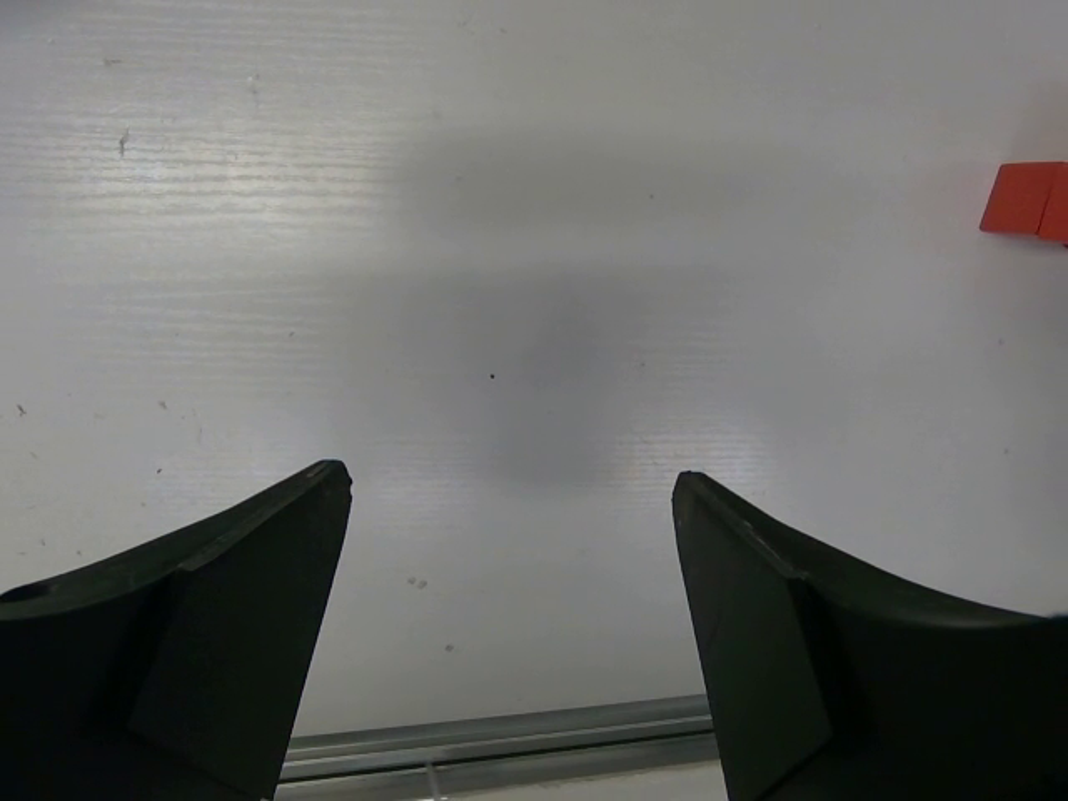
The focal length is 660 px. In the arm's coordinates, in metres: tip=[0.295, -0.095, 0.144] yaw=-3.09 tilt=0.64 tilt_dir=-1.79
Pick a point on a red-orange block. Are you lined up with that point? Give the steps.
Red-orange block: at (1022, 191)
Spot straight below the gripper: (460, 361)
Gap right in the picture ≈ 0.244 m
Gap up in the picture ≈ 0.071 m
Picture right, in the arm's axes = (cos(yaw), sin(yaw)) = (cos(-3.09), sin(-3.09)) = (-0.999, -0.052)
Picture up, in the arm's axes = (-sin(yaw), cos(yaw)) = (0.052, -0.999)
Move = gap right × picture right + gap up × picture up = 0.244 × (-0.999, -0.052) + 0.071 × (0.052, -0.999) = (-0.240, -0.084) m
New position = tip + move = (0.295, -0.095) + (-0.240, -0.084) = (0.055, -0.179) m
Distance to move = √((-0.240)² + (-0.084)²) = 0.254 m
Lined up (within 0.02 m)? 0.254 ≥ 0.02, so no
